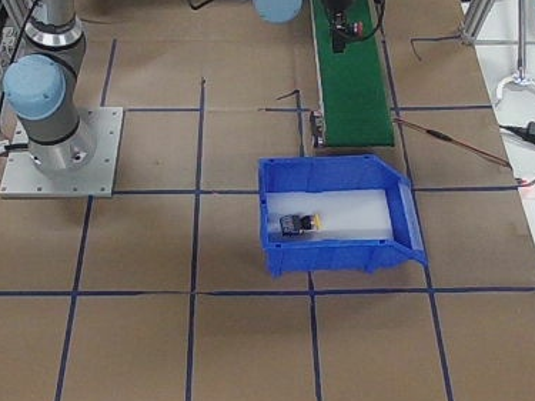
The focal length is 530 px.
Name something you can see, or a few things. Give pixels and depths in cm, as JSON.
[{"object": "yellow push button", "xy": [290, 224], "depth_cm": 107.3}, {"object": "red black wire pair", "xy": [427, 130], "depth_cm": 125.8}, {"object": "white foam pad right bin", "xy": [345, 216], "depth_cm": 109.8}]
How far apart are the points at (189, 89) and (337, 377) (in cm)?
78.2
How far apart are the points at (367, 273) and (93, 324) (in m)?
0.557
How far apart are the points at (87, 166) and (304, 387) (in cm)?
67.5
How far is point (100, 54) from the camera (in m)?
1.394
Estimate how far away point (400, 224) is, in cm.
107.7
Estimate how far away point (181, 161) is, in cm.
122.2
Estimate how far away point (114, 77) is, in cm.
135.0
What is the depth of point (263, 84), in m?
1.341
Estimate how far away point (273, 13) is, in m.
0.824
